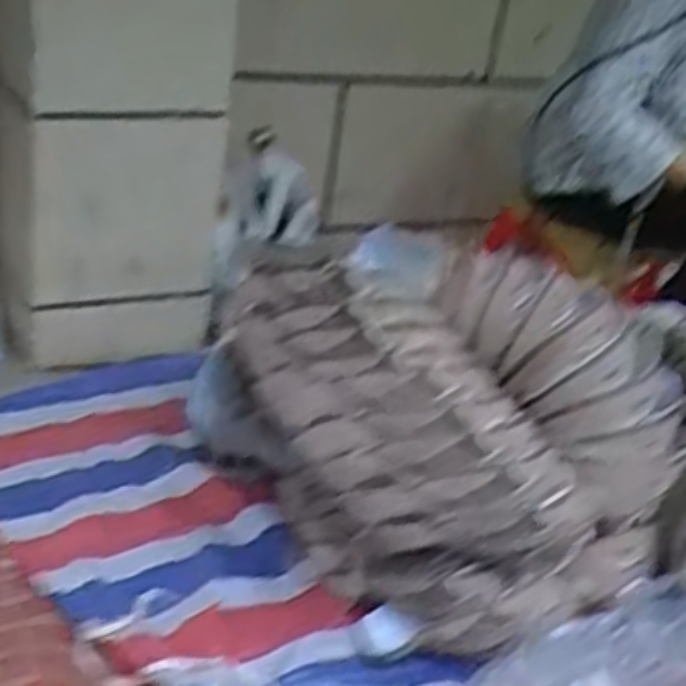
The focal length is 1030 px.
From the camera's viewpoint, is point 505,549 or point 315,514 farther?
point 315,514

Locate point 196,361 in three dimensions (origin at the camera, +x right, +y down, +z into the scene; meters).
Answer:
(-0.231, 0.029, 1.613)

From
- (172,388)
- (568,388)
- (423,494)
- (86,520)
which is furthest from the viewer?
(172,388)

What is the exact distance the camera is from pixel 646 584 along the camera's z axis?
118.5 cm

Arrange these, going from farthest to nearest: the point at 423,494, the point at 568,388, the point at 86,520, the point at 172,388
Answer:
1. the point at 172,388
2. the point at 86,520
3. the point at 568,388
4. the point at 423,494

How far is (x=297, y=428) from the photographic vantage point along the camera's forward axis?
1116 millimetres

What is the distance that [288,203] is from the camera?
1.63m

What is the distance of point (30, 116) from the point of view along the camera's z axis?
1277 mm

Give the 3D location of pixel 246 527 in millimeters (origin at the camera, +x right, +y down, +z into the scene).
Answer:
(-127, 242, 1339)

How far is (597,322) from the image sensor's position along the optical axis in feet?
3.93

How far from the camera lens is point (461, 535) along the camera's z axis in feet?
3.60

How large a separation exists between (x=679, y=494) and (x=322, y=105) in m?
0.71

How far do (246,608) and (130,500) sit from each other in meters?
0.26

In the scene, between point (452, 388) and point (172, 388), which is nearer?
point (452, 388)

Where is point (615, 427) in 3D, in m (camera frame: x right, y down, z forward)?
(0.312, 0.097, 1.188)

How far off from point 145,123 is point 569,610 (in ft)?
2.64

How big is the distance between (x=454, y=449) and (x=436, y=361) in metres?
0.10

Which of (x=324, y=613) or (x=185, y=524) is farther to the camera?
(x=185, y=524)

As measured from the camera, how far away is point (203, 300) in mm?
1618

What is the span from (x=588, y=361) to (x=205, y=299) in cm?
66.1

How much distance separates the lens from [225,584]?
49.15 inches

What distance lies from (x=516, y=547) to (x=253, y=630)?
0.33m

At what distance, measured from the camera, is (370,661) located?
1.16 metres
